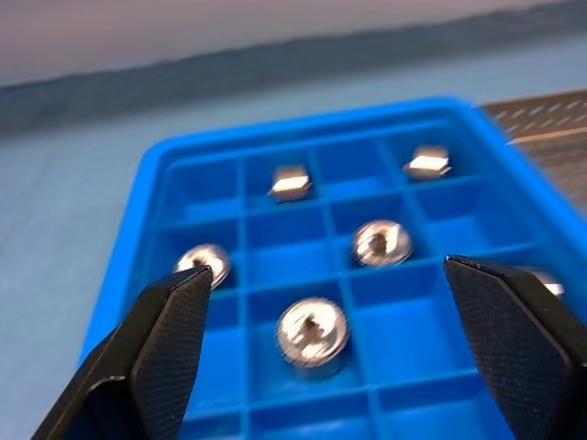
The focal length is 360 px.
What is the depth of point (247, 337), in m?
0.178
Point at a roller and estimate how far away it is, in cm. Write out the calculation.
Position in the image: (312, 331)
Opposite edges: (312, 298), (312, 378)
Size in pixels = 378 - 298 = 80 px
True size ≈ 3.8 cm
Distance from the camera = focal length * true size / size in pixels = 360 * 3.8 / 80 = 17.1 cm
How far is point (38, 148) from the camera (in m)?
0.370
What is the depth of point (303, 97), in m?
0.392
